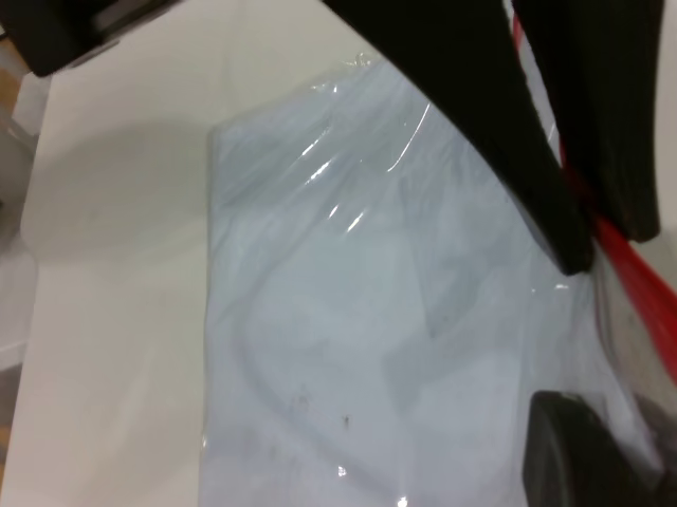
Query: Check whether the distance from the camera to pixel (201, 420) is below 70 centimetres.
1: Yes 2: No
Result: 1
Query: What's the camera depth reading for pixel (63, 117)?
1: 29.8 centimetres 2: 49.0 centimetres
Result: 2
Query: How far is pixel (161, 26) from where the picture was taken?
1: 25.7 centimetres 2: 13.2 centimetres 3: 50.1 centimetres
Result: 3
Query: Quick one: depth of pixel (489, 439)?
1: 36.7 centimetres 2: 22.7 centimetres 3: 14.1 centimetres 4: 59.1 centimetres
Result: 2
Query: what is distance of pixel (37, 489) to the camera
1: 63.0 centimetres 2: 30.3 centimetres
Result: 2
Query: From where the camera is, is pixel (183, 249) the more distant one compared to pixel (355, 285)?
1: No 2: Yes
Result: 2
